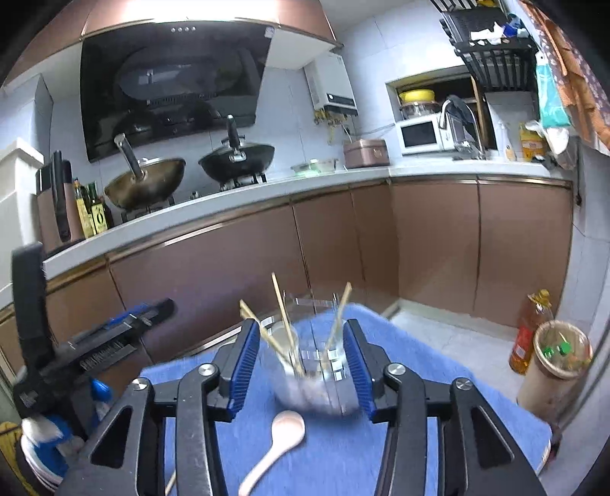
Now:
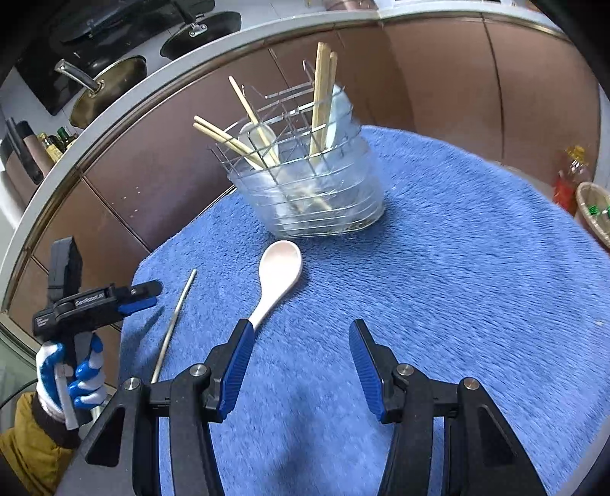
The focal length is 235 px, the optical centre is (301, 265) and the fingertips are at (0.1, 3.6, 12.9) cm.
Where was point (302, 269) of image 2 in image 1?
[304, 434]
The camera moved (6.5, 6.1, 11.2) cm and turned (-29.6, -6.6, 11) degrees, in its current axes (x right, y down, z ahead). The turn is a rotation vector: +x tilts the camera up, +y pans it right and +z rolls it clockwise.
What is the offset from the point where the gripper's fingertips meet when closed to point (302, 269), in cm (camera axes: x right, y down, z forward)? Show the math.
In image 1: (304, 434)
Lens distortion: too large to triangulate
Estimated depth ≈ 22.7 cm
Right of the camera = (x − centre x) × depth / focal length = (302 − 301) × 22.7 / 235 = 0.1 cm
Down from the camera = (y − centre y) × depth / focal length = (269 − 265) × 22.7 / 235 = 0.4 cm
From the fingertips = (right, down, depth) − fingertips = (0.1, 0.4, 22.7) − (0.1, 3.6, 12.9) = (0.0, -3.2, 9.8) cm
Between the fingers? no
